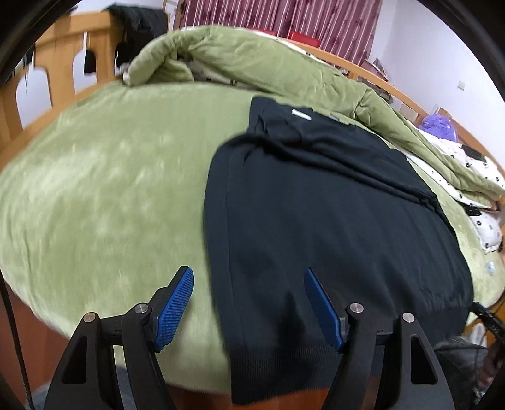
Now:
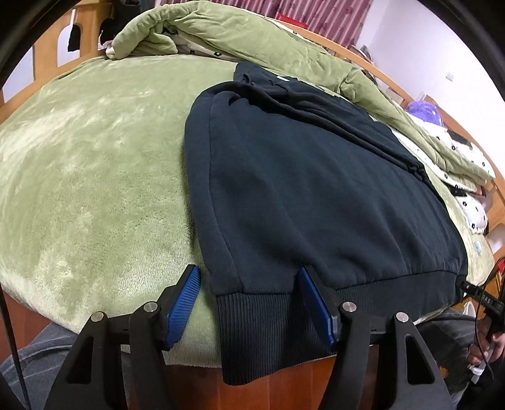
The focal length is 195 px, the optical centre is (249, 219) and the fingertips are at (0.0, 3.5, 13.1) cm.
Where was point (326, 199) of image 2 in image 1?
[329, 264]
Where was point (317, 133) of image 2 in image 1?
[329, 180]
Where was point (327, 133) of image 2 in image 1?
[339, 178]
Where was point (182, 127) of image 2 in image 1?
[202, 192]
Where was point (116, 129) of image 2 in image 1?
[139, 187]
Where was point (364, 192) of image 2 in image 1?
[366, 250]
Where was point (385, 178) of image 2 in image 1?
[394, 220]
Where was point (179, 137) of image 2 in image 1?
[199, 205]
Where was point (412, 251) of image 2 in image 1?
[407, 299]
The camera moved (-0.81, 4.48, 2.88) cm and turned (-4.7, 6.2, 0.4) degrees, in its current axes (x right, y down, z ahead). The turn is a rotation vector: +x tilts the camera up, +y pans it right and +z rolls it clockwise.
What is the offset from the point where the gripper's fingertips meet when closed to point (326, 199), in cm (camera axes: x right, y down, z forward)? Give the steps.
In image 1: (329, 264)
Lens distortion: too large to triangulate
Depth by eye ≈ 14.9 cm
Right of the camera ≈ 6.2 cm
Down from the camera ≈ -1.6 cm
From the fingertips = (right, down, depth) - fingertips = (6.2, -1.6, 14.9) - (0.0, 3.5, 13.1) = (6.2, -5.1, 1.8) cm
Between the fingers? no
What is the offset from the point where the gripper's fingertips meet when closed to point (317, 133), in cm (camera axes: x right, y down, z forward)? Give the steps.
In image 1: (329, 180)
Lens distortion: too large to triangulate
Depth by eye ≈ 24.1 cm
Right of the camera ≈ 9.4 cm
Down from the camera ≈ -12.0 cm
From the fingertips = (right, down, depth) - fingertips = (9.4, -12.0, 24.1) - (0.0, 3.5, 13.1) = (9.4, -15.5, 11.0) cm
Between the fingers? no
